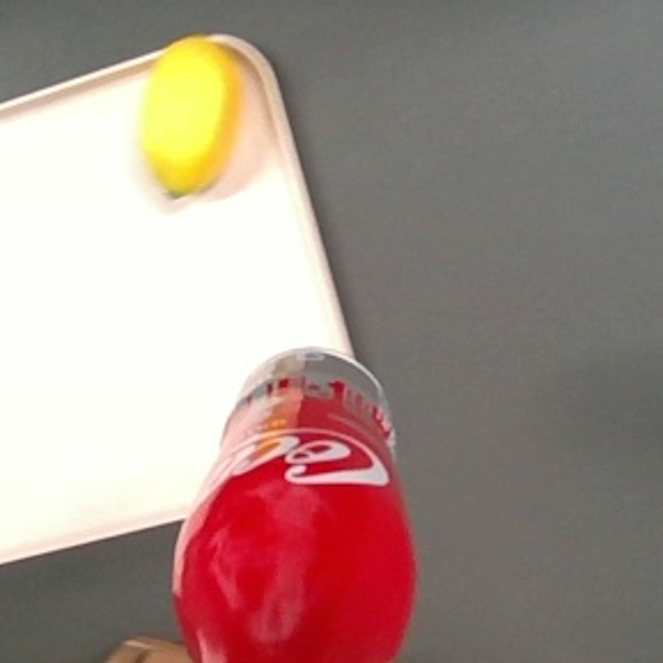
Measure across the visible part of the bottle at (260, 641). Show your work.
Actual span: about 4.1 cm
Endpoints: (184, 641), (402, 641)
Span in the image = 402 - 184 = 218 px
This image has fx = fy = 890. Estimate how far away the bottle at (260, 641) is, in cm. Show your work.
Depth = focal length * actual span / span in the image = 890 * 4.1 / 218 = 16.7 cm
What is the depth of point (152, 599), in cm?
56.5
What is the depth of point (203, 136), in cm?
46.5
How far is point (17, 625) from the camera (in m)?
0.576
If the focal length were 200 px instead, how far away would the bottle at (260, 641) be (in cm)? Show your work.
Depth = focal length * actual span / span in the image = 200 * 4.1 / 218 = 3.8 cm
